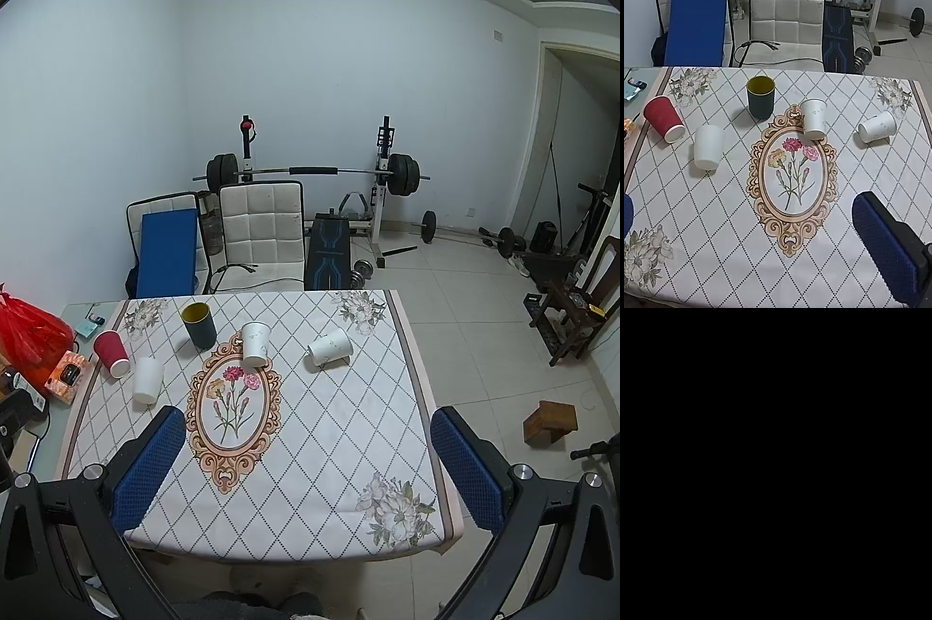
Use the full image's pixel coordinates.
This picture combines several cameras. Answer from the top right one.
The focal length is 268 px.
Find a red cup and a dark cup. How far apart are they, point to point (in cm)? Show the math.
Red cup: pixel (662, 118), depth: about 67.8 cm
Dark cup: pixel (760, 96), depth: about 66.9 cm
Gap across the image: about 25.9 cm
Depth gap = 67.8 - 66.9 = 0.9 cm
Straight-line distance = sqrt(gap across the image^2 + depth gap^2) = sqrt(25.9^2 + 0.9^2) = 25.9 cm
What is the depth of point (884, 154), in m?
0.63
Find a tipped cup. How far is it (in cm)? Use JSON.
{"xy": [878, 126], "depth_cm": 62.5}
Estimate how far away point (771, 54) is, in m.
1.41
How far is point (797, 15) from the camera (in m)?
1.36
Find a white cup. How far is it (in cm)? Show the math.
Pixel: (709, 146)
Opposite edges: (705, 171), (709, 124)
Apparent size = sqrt((709 - 705)^2 + (171 - 124)^2) = 47 px
Real size: about 11.4 cm
Depth = focal length * real size / apparent size = 268 * 11.4 / 47 = 65.0 cm
